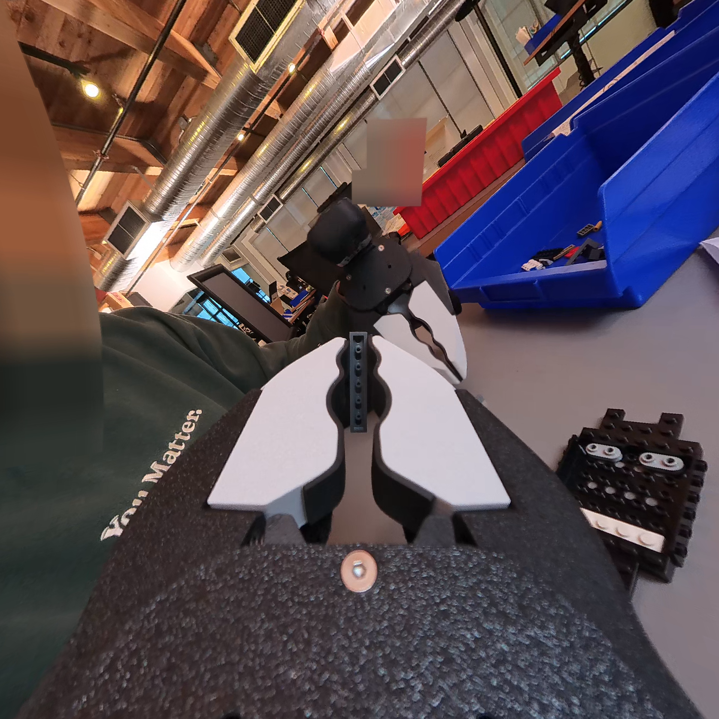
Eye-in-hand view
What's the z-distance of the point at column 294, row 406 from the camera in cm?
8.9 centimetres
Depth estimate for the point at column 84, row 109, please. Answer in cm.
282.7 centimetres
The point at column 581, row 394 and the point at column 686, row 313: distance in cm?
8.5 centimetres
